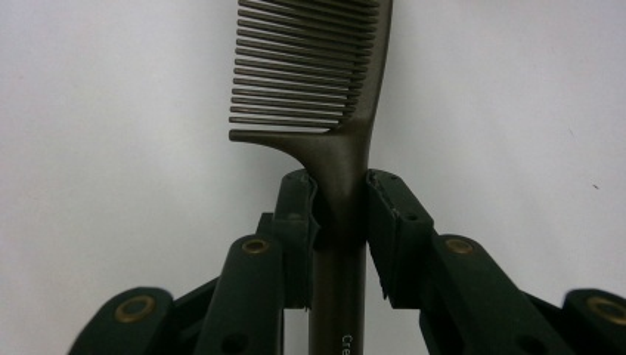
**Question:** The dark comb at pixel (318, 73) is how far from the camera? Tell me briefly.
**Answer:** 8.3cm.

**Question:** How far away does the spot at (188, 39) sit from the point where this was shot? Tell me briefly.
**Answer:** Roughly 13.4cm.

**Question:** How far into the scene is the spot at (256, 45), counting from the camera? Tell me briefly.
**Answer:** 8.4cm, roughly.

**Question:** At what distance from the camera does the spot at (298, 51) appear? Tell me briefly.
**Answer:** It's 8.3cm away.

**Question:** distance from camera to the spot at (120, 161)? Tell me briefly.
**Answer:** About 12.9cm.

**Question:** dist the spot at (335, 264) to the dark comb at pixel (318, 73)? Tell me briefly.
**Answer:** I get 5.1cm.

